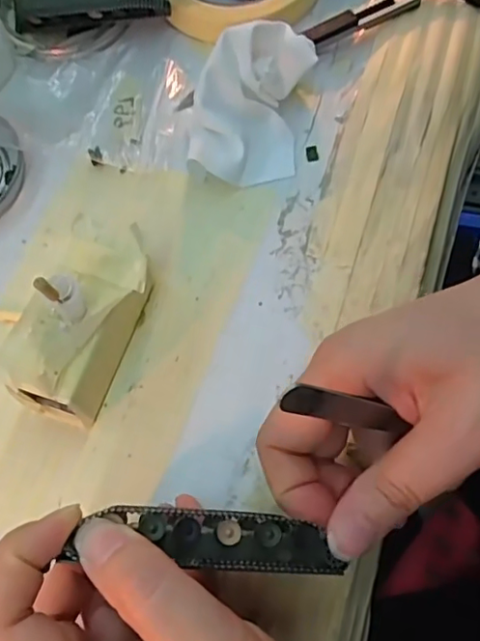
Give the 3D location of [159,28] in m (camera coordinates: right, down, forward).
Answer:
(-0.047, -0.165, 0.355)

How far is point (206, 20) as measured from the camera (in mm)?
342

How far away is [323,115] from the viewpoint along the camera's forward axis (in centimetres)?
32.2

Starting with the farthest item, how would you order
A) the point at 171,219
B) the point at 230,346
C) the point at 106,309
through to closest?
the point at 171,219, the point at 230,346, the point at 106,309

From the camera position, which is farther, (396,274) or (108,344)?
(396,274)

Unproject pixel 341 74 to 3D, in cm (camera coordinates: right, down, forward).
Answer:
(5.4, -13.1, 33.4)

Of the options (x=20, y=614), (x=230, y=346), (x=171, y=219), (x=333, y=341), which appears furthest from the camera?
(x=171, y=219)

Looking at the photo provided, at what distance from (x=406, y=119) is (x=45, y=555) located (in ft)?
0.870

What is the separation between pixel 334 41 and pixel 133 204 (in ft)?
0.468

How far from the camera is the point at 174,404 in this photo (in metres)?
0.256

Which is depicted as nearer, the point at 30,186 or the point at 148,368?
the point at 148,368

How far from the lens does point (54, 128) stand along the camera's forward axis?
1.035 feet

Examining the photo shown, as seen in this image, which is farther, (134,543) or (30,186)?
(30,186)

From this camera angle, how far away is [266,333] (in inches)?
10.55

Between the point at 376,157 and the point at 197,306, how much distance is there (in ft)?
0.384

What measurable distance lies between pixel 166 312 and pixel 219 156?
0.082 metres

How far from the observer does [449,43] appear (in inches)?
13.03

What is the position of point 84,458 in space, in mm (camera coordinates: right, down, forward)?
(-68, 61, 247)

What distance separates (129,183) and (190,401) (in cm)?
12.1

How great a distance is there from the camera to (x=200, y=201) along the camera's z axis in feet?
0.981

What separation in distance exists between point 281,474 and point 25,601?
0.303 ft

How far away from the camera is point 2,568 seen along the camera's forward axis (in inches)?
6.08

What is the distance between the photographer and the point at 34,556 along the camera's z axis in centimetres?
15.9
